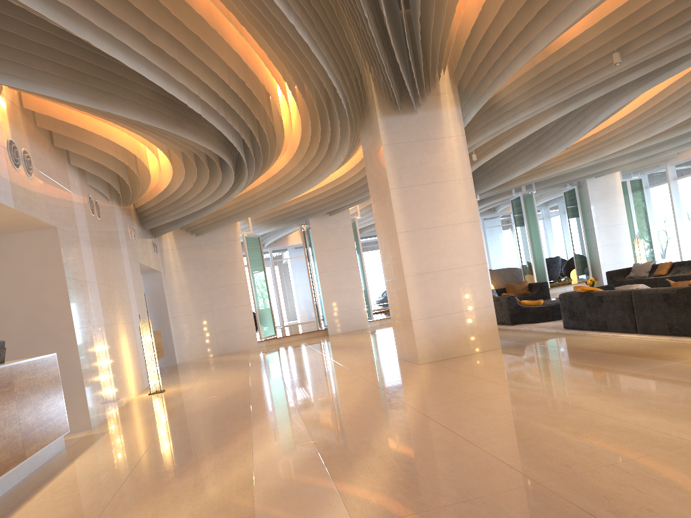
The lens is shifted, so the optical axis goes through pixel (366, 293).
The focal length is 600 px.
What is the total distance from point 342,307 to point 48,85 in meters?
12.6

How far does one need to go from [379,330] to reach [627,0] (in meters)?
10.9

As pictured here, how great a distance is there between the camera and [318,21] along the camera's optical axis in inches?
225

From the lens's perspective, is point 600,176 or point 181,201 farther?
point 600,176

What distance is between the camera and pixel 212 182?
1183 centimetres

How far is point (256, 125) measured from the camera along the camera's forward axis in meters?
9.32

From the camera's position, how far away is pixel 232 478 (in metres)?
4.27

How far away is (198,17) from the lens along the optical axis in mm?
5797

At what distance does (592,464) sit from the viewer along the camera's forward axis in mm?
3330

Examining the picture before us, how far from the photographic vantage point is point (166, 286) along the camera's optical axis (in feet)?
56.4

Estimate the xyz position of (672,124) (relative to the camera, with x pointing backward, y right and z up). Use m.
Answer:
(-12.75, 6.52, 3.60)

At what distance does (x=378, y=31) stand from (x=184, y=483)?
4.66 meters

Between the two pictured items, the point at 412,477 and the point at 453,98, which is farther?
the point at 453,98

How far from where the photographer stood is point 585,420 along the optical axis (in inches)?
166

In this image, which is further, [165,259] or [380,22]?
[165,259]

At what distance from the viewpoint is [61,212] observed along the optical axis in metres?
7.85

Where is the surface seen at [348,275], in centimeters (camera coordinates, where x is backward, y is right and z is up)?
(-1797, -53, 54)

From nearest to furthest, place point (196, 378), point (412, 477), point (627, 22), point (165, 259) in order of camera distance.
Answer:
1. point (412, 477)
2. point (627, 22)
3. point (196, 378)
4. point (165, 259)

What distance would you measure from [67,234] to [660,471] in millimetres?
7580

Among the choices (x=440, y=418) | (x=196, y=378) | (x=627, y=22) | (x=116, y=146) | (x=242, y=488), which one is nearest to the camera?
(x=242, y=488)

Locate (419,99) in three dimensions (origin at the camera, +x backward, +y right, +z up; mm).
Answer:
(-8509, 756, 2760)

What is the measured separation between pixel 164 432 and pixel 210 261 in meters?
11.4

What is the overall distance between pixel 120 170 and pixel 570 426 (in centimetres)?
876
